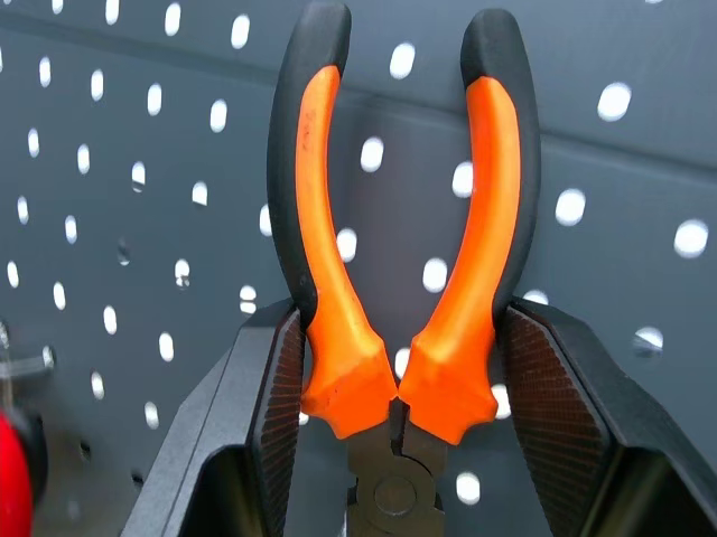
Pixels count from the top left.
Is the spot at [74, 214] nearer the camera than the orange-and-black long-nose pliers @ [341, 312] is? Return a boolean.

false

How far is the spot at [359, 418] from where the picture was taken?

approx. 9.0 cm

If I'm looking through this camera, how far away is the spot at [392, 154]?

approx. 11.1 cm

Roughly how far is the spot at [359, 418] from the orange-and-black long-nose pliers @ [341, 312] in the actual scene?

approx. 2.3 cm

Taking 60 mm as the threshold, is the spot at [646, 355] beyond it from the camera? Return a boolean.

true

